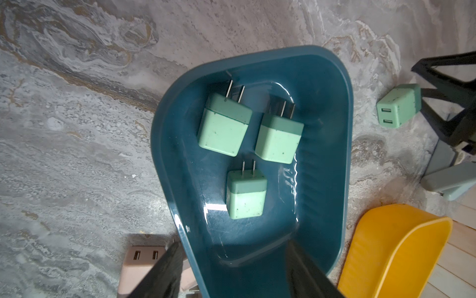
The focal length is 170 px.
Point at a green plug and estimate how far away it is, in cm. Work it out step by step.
Pixel: (247, 183)
Edges: (226, 189), (266, 190)
Size in pixels = √((266 − 226)² + (190 − 189)²) = 40 px
Physical size ≈ 4.3 cm
Depth = focal length × physical size / size in pixels = 170 × 4.3 / 40 = 18.3 cm
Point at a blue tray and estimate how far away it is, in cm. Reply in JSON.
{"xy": [235, 250], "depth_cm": 21.7}
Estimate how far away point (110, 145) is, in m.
0.152
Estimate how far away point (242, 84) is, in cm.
16.5
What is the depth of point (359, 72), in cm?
21.5
